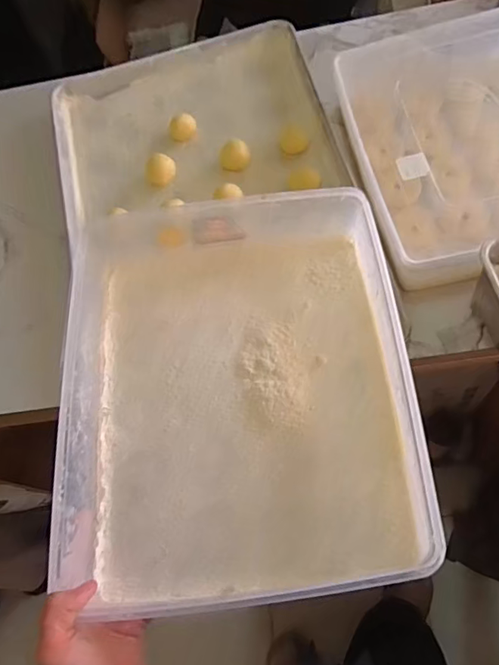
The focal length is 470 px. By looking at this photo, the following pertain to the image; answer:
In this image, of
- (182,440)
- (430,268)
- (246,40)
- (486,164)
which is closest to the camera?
(182,440)

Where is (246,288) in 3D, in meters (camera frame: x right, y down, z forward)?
(-0.002, -0.042, 0.503)

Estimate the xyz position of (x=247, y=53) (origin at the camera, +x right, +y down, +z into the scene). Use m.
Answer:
(0.000, -0.426, 0.811)

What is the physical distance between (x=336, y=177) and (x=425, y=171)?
130 mm

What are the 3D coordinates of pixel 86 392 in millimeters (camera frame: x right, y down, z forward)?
(-144, 56, 428)

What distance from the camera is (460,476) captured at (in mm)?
1154

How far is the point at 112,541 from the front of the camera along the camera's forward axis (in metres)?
0.395

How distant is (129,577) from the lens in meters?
0.379

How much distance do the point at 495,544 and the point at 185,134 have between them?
112.6 cm

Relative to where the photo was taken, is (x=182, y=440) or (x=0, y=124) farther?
(x=0, y=124)

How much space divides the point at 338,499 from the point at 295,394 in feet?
0.329

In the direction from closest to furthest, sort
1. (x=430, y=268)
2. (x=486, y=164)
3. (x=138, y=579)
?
(x=138, y=579) < (x=430, y=268) < (x=486, y=164)

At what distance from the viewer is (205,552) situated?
37.2 cm

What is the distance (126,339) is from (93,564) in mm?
214

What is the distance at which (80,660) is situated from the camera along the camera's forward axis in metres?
0.294

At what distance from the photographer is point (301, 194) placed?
481 millimetres

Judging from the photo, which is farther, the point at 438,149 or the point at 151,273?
the point at 438,149

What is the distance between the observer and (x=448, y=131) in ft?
2.164

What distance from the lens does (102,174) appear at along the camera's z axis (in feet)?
2.489

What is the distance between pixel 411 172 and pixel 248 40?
39.3 centimetres

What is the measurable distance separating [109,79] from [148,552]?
73.0 centimetres

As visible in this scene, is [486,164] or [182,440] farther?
[486,164]

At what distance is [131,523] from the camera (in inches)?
15.81
